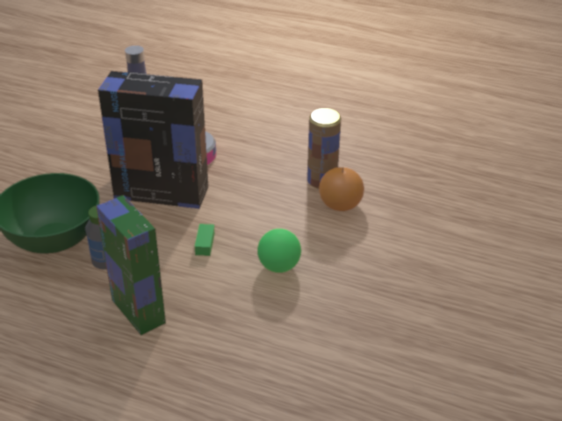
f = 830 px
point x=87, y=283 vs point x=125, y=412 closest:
Point x=125, y=412
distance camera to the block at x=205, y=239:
4.2 ft
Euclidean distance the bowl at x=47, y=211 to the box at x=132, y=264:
1.1 ft
